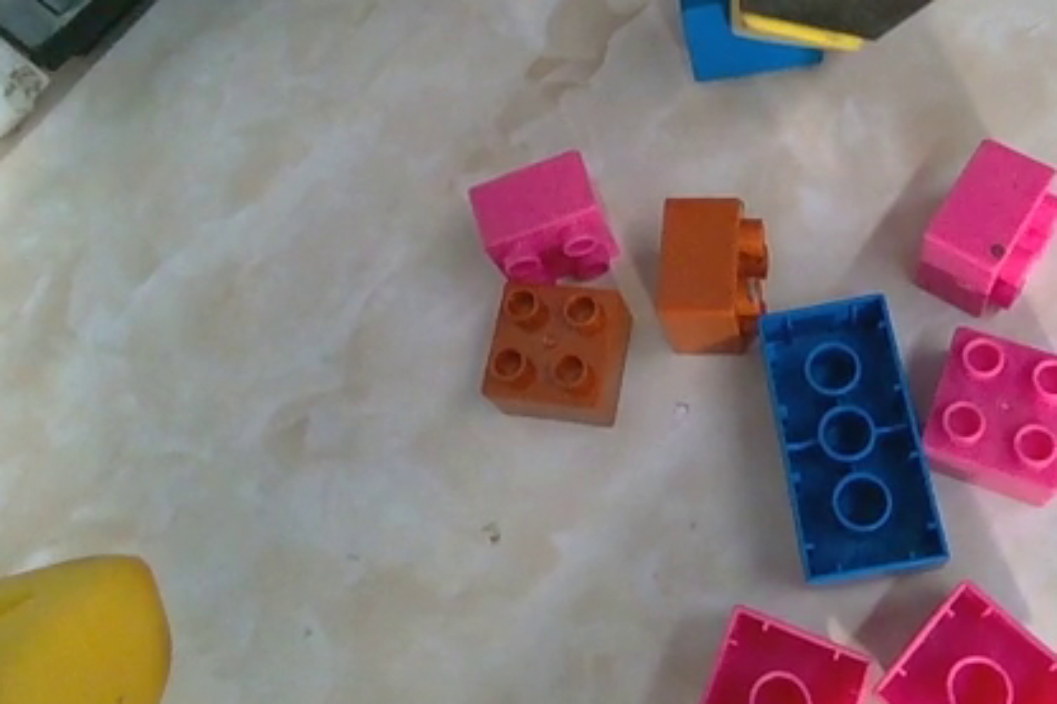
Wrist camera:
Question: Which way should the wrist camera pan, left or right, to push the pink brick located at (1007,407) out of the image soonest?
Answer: Left

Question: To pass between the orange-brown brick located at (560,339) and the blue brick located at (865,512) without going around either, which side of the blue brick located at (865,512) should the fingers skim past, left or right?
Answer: Left

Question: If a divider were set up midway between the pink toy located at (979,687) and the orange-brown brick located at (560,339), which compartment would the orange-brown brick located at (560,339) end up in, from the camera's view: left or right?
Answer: Left

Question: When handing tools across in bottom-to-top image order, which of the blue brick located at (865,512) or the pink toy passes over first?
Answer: The pink toy

